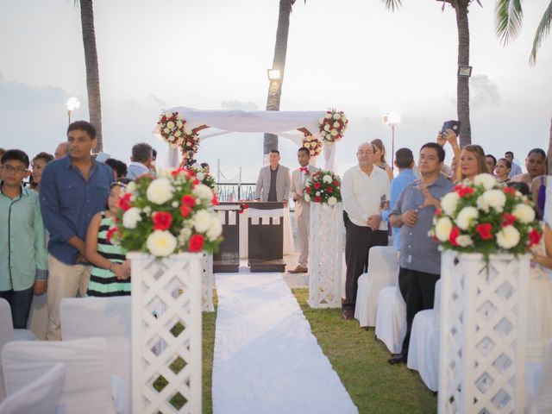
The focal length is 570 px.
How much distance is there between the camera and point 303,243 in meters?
10.7

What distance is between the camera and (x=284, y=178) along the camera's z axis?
1197cm

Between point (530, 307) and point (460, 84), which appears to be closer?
point (530, 307)

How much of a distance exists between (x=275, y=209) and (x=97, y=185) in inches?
250

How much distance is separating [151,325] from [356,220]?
4.23 metres

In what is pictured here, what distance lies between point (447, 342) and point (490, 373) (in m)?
0.34

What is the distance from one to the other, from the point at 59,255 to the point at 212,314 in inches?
125

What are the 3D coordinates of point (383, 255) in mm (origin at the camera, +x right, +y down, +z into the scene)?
(1270, 576, 6734)

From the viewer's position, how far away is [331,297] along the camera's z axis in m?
8.10

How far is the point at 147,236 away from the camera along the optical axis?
3.37 m

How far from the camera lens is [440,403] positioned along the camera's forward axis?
3781 millimetres

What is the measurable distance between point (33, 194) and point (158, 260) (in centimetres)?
215

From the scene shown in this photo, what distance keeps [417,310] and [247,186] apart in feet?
45.3

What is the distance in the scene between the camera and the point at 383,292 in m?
6.34

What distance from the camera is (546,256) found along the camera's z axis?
4.25m

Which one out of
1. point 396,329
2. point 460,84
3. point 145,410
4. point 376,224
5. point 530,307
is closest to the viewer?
point 145,410

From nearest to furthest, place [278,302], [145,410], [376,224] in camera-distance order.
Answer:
[145,410] → [376,224] → [278,302]

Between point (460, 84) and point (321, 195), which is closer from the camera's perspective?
point (321, 195)

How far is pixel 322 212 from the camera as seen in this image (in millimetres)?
8234

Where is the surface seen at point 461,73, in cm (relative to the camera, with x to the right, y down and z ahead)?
(268, -192, 821)

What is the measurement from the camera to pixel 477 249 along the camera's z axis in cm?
352

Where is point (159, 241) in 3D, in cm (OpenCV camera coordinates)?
(-67, 20, 329)

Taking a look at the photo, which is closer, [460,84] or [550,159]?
[550,159]
